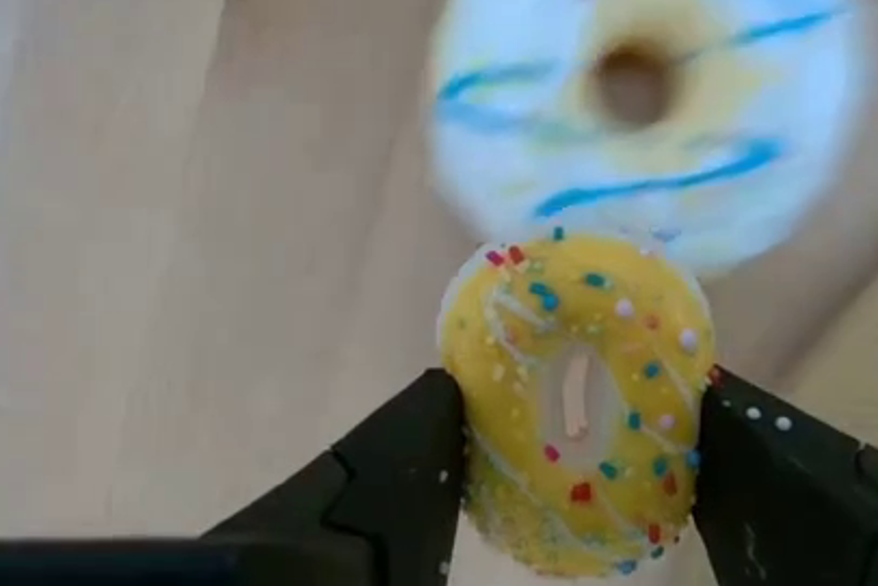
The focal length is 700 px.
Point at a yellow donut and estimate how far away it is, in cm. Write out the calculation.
Location: (576, 329)
Edges: (558, 229), (613, 571)
Apparent size = √((613 - 558)² + (571 - 229)²) = 346 px
True size ≈ 5.0 cm
Depth = focal length · true size / apparent size = 700 · 5.0 / 346 = 10.1 cm
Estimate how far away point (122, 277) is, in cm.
17.2
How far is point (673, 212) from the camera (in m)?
0.134
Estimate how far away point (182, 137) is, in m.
0.167
